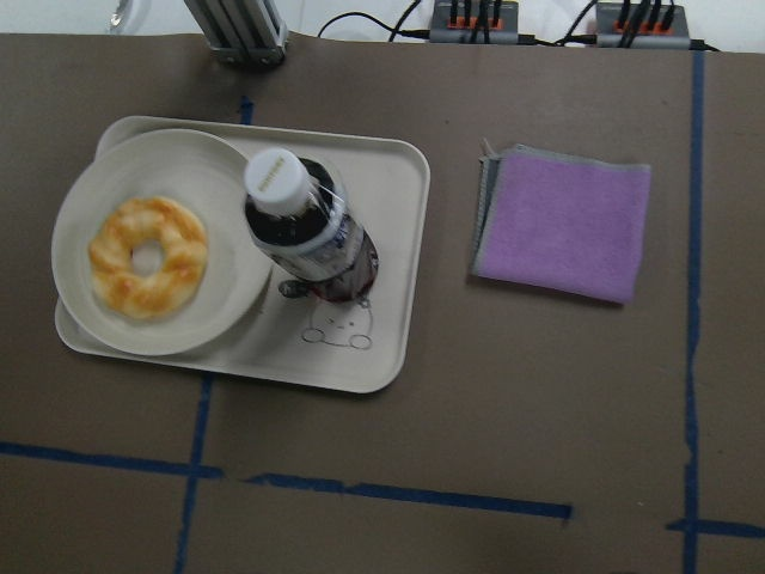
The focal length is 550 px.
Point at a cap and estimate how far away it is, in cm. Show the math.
Location: (277, 182)
Edges: (262, 152), (293, 213)
Size in pixels = sqrt((293 - 262)^2 + (213 - 152)^2) = 68 px
True size ≈ 3.8 cm
Distance = focal length * true size / size in pixels = 550 * 3.8 / 68 = 30.7 cm
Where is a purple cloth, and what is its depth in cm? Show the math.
Location: (562, 230)
Edges: (487, 207), (642, 236)
Size in pixels = sqrt((642 - 487)^2 + (236 - 207)^2) = 158 px
True size ≈ 12.5 cm
Distance = focal length * true size / size in pixels = 550 * 12.5 / 158 = 43.5 cm
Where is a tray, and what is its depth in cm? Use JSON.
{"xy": [308, 341], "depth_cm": 46.8}
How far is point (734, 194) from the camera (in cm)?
46.2
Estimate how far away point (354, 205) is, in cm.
48.8
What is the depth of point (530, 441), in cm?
43.9
